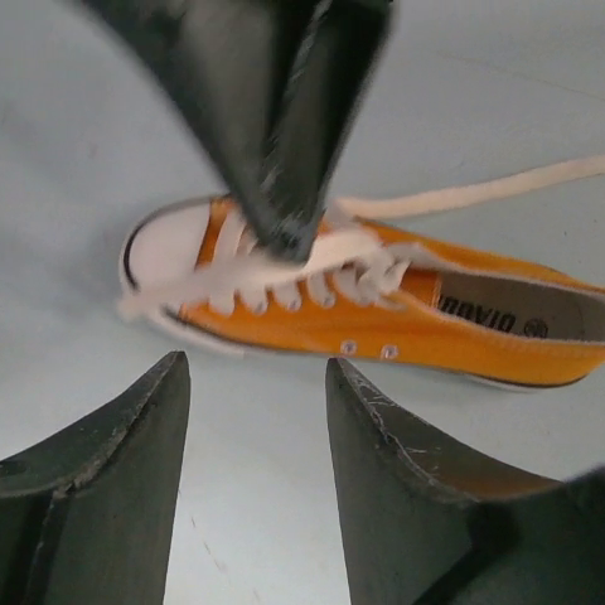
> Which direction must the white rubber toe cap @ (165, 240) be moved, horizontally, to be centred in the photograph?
right
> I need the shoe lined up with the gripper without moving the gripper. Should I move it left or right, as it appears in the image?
left
